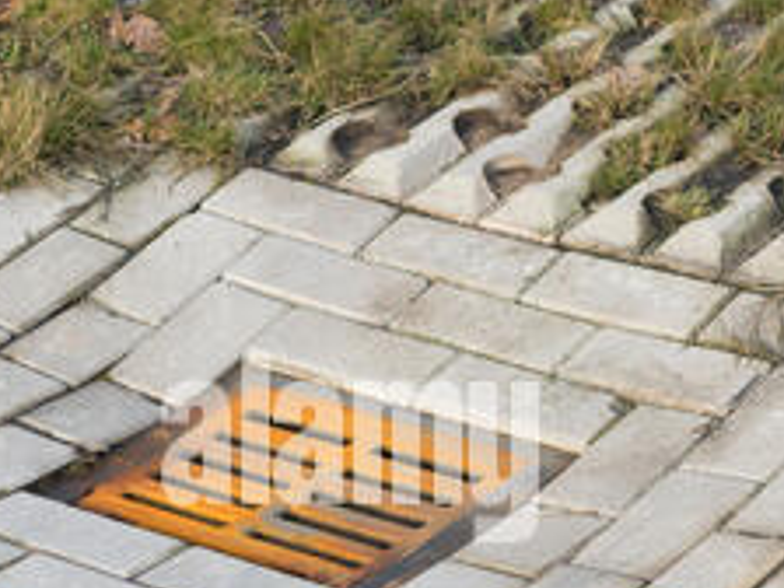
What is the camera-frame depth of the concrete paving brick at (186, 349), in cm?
529.7
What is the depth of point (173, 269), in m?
5.500
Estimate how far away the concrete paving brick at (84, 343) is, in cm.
532.8
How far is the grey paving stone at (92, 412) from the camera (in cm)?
512.9
